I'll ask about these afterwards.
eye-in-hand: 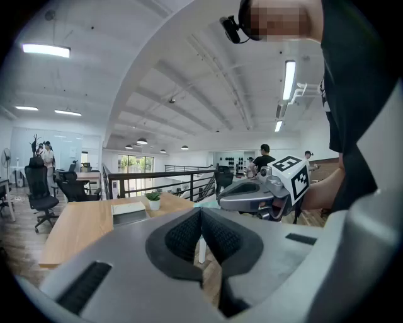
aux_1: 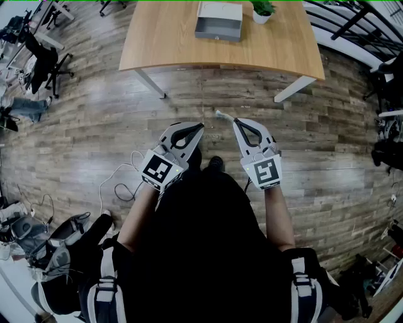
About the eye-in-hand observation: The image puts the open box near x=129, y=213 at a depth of 0.55 m.
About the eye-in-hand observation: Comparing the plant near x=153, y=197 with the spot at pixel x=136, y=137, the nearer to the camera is the plant near x=153, y=197.
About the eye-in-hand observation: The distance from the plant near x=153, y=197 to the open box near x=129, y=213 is 0.25 m.
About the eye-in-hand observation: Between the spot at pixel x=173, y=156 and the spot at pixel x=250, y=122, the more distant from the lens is the spot at pixel x=173, y=156.
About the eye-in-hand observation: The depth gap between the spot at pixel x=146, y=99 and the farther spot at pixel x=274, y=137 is 1.52 m.
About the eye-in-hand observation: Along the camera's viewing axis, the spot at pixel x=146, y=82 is 2.42 m out.
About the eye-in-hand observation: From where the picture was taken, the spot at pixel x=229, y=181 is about 2.27 m away.
